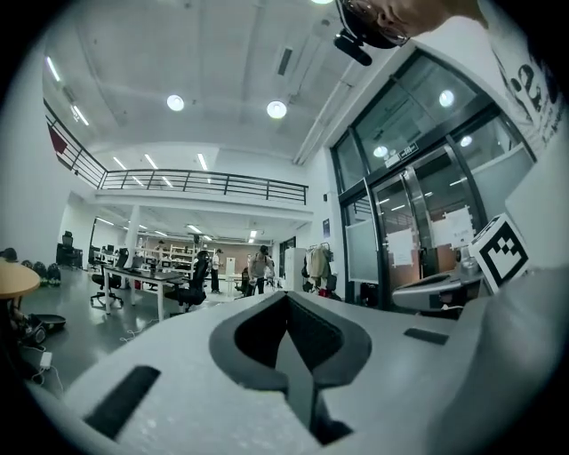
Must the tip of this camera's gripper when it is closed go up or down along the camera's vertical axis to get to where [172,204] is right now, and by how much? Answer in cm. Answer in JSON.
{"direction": "up", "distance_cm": 66.9}

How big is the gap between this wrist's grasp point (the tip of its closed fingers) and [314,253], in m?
3.120

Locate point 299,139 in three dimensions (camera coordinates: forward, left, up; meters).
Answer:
(4.365, -0.534, 3.137)

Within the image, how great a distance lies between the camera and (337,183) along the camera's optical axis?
3.579 m

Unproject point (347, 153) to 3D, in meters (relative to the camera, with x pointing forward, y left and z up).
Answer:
(3.369, -1.797, 2.097)

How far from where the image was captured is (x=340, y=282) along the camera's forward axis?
2.863 metres

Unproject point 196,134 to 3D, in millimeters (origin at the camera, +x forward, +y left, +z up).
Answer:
(3784, 3199, 3330)

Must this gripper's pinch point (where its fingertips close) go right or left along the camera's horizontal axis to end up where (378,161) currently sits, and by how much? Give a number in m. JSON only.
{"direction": "right", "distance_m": 2.034}

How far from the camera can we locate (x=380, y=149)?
233.1cm

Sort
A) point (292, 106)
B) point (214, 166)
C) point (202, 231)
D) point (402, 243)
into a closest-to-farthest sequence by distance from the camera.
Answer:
point (402, 243) → point (292, 106) → point (214, 166) → point (202, 231)

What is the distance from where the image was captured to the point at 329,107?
293.6 cm

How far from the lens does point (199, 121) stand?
11.645ft

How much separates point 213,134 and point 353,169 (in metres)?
4.773

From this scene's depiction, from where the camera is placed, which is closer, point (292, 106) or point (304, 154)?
point (292, 106)

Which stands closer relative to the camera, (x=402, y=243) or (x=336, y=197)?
(x=402, y=243)

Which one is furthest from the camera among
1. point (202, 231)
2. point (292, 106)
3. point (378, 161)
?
point (202, 231)

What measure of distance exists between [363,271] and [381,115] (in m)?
3.554

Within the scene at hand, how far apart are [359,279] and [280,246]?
16.285 ft

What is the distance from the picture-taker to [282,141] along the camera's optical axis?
446.1 cm

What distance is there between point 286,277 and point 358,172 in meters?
4.068

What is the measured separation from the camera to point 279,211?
404.1 centimetres

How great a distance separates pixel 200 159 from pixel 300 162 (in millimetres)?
4633

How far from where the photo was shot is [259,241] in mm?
6813

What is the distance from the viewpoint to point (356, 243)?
2.838 meters

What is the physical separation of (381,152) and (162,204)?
226.56 inches

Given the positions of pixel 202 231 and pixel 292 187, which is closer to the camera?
pixel 292 187

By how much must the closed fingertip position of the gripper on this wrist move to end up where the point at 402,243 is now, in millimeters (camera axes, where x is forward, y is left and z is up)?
(1669, -1923, -222)
